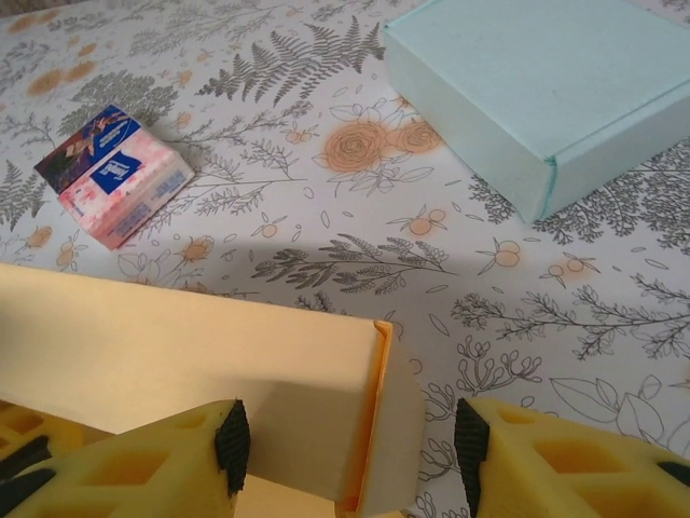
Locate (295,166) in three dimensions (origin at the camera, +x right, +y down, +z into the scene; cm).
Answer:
(-3.4, -6.0, 27.4)

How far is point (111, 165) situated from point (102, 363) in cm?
20.6

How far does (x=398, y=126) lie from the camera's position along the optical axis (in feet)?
0.885

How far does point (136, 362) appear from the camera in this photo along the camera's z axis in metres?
0.112

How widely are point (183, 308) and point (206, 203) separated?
17.7 centimetres

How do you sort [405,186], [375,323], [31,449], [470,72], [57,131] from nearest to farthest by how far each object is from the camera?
1. [375,323]
2. [31,449]
3. [470,72]
4. [405,186]
5. [57,131]

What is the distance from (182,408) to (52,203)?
0.298m

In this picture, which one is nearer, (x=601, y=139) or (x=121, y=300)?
(x=121, y=300)

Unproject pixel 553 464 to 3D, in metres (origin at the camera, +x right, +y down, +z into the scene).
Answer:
(0.035, 0.035, 0.071)

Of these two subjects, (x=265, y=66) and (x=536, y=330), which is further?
(x=265, y=66)

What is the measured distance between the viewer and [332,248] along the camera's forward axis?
235 millimetres

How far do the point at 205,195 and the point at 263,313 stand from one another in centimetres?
19.7

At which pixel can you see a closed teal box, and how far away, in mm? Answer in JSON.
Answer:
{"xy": [539, 87], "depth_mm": 199}

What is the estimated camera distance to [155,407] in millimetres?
105

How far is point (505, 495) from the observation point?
6.8 cm

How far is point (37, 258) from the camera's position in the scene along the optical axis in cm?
29.4

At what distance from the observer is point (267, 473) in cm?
9.2

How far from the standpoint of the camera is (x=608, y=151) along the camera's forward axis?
0.185 metres
